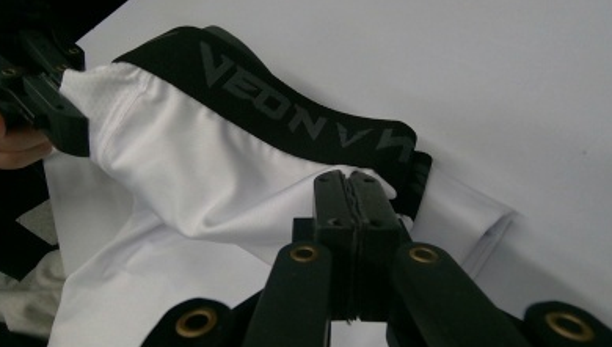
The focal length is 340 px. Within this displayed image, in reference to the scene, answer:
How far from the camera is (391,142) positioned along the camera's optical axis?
143 millimetres

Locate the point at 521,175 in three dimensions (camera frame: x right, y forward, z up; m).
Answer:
(0.096, 0.150, -0.001)

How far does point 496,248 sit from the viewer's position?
0.139 m

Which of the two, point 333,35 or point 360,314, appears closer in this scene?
point 360,314

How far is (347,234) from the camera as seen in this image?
0.076 metres

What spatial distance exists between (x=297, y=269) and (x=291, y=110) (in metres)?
0.106

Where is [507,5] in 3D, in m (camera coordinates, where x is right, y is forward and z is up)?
(0.123, 0.206, 0.103)

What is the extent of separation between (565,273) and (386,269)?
0.094 meters

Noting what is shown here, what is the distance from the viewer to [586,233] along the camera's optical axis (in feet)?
0.424

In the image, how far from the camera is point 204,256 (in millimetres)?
200

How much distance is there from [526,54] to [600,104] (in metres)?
0.047

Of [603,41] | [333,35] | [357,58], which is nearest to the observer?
[603,41]

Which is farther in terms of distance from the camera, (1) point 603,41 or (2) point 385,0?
(2) point 385,0

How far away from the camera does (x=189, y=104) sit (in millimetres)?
154

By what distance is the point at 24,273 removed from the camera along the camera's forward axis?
487 millimetres

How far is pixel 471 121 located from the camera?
17.5cm

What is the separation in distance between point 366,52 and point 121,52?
0.335m
